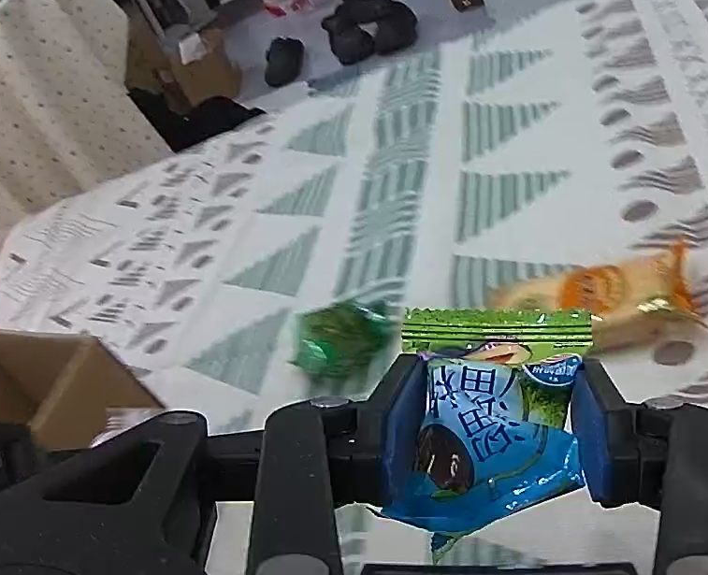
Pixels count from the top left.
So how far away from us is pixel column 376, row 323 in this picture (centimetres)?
35.7
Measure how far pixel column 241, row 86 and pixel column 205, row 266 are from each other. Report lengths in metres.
1.798
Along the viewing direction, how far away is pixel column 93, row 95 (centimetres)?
100.1
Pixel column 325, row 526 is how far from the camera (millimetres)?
70
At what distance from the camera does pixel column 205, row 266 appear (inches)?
20.7
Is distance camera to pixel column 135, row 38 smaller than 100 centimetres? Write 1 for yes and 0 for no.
0
